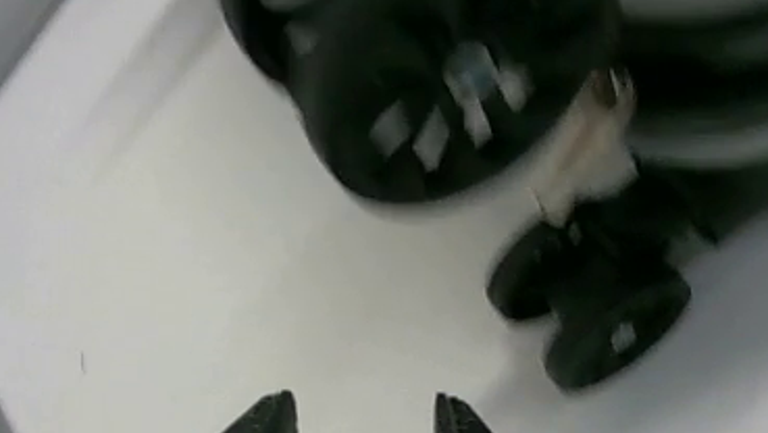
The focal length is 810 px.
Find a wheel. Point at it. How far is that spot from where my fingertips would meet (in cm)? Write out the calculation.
Where the fingertips would meet: at (364, 420), depth ~ 14.9 cm
Wheel: at (615, 319), depth ~ 25.0 cm
Ahead = object depth - fingertip depth = 25.0 - 14.9 = 10.1 cm
Right of the fingertips ~ 7.3 cm
Down from the fingertips ~ -1.9 cm
Straight-line distance = sqrt(ahead**2 + right**2 + down**2) = sqrt(10.1**2 + 7.3**2 + (-1.9)**2) = 12.6 cm
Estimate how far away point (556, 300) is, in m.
0.261
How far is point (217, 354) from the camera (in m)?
0.369
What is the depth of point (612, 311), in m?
0.248
